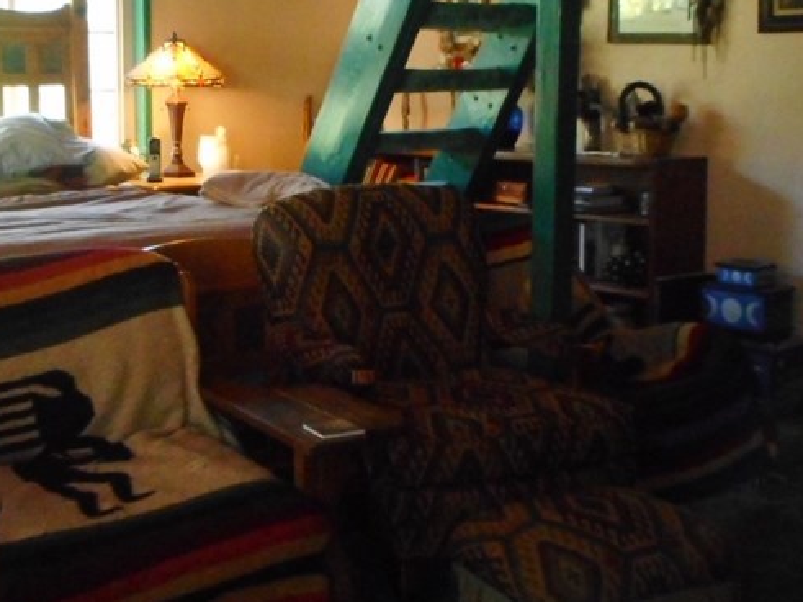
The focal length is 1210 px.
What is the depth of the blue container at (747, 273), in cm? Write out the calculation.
Edges: (714, 271), (780, 277)
Actual size ≈ 24.9 cm
Size in pixels = √((780 − 714)² + (277 − 271)²) = 66 px
Depth = focal length × actual size / size in pixels = 1210 × 24.9 / 66 = 456.5 cm
